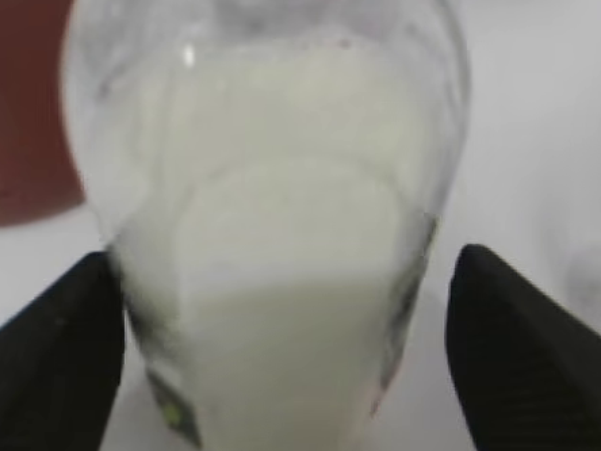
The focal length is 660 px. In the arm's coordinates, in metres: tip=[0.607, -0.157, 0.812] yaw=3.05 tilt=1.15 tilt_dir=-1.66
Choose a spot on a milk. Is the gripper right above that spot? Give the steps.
Milk: pixel (267, 259)
Going straight down, the gripper lands at: (288, 401)
Gap right in the picture ≈ -0.004 m
Gap up in the picture ≈ -0.014 m (measured in the arm's xy plane; from this camera angle, the point appears above the landing spot)
Picture right, in the arm's axes = (cos(yaw), sin(yaw)) = (cos(3.05), sin(3.05)) = (-0.996, 0.091)
Picture up, in the arm's axes = (-sin(yaw), cos(yaw)) = (-0.091, -0.996)
Move = gap right × picture right + gap up × picture up = -0.004 × (-0.996, 0.091) + (-0.014) × (-0.091, -0.996) = (0.005, 0.014) m
Goal = tip + move = (0.607, -0.157) + (0.005, 0.014) = (0.612, -0.143) m
Distance to move = √(0.005² + 0.014²) = 0.015 m
Lined up (within 0.02 m)? 0.015 < 0.02, so yes
